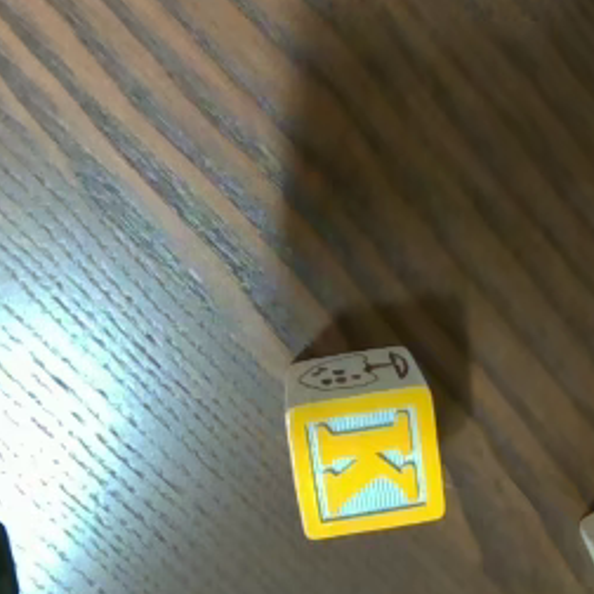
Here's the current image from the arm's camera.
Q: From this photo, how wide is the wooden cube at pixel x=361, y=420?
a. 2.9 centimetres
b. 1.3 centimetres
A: a
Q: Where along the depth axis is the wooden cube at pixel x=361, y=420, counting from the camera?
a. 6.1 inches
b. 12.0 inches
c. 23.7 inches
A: a
